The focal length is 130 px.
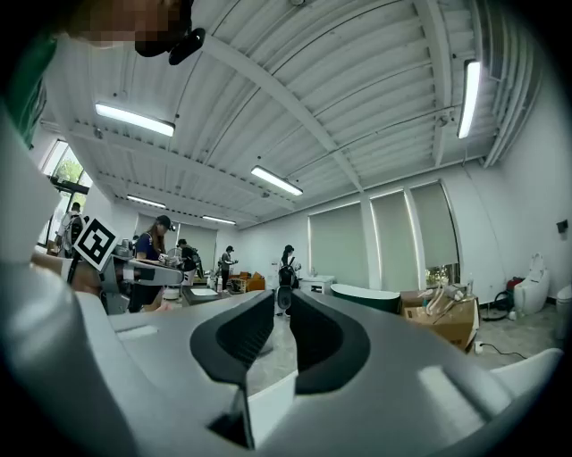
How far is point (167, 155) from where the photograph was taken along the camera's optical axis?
206.7 cm

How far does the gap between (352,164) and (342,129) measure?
0.89 m

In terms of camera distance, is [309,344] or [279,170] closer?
[309,344]

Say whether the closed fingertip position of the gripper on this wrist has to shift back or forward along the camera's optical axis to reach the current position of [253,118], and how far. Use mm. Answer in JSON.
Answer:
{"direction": "forward", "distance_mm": 1570}

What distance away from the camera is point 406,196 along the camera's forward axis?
233.4cm

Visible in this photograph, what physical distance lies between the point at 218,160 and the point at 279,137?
1347 millimetres

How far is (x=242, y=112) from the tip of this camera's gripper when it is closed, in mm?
2273

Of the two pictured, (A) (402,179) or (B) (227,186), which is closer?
(A) (402,179)

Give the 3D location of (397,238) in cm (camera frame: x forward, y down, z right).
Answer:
(234.6, 34.4, 236.6)

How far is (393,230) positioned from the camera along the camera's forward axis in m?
2.43

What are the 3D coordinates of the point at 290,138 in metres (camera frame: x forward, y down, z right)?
(2.055, -1.404, 0.109)

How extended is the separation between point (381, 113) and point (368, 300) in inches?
112.60

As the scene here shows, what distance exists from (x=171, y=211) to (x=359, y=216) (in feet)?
20.79

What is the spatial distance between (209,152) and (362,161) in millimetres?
3021

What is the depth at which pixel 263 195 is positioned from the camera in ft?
11.25

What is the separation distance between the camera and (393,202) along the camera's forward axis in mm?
2529

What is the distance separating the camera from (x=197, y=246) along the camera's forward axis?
4185mm

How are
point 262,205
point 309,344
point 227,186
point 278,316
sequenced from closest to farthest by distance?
point 309,344
point 278,316
point 227,186
point 262,205

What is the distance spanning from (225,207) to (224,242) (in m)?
1.23

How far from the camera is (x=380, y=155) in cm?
218.8

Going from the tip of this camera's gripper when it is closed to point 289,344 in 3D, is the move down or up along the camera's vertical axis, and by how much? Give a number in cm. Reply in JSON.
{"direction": "down", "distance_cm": 161.5}

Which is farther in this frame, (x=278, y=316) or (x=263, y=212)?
(x=263, y=212)

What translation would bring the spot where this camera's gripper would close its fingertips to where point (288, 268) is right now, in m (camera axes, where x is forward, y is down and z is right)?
(2.411, 0.828, 0.080)

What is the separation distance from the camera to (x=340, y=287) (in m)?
2.41

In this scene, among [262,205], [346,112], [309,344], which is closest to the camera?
[309,344]

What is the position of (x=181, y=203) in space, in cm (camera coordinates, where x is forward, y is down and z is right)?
(392.2, -65.7, -346.8)

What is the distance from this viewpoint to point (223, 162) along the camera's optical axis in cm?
255.4
